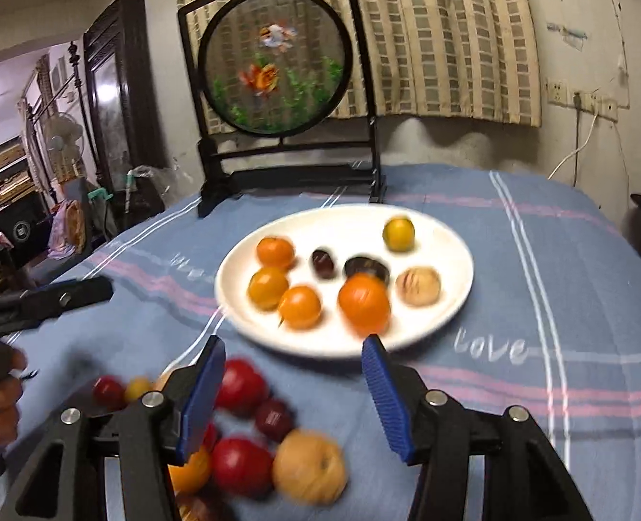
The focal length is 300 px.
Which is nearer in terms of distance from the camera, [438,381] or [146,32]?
[438,381]

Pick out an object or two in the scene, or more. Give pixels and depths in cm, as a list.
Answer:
- white oval plate (452,298): 23.1 cm

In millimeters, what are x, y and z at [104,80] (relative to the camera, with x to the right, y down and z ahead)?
(-1269, -1111, 1169)

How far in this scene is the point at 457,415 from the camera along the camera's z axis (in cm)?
6.7

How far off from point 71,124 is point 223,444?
7.489 ft

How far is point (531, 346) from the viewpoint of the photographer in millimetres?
190

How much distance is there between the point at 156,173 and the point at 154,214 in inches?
17.90

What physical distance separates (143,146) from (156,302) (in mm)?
1452

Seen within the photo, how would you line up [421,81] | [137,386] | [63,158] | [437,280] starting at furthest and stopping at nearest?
[63,158]
[421,81]
[437,280]
[137,386]

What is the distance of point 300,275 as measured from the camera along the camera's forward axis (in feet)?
1.06

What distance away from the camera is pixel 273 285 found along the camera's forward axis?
0.26 meters

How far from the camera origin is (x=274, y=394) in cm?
20.0

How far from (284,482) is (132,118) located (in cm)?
171.1

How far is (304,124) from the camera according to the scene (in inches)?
18.81

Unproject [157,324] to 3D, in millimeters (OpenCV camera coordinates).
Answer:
(-169, 67, 270)

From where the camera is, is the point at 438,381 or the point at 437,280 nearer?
the point at 438,381

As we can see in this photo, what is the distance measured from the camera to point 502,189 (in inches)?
17.31

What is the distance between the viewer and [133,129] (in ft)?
4.07
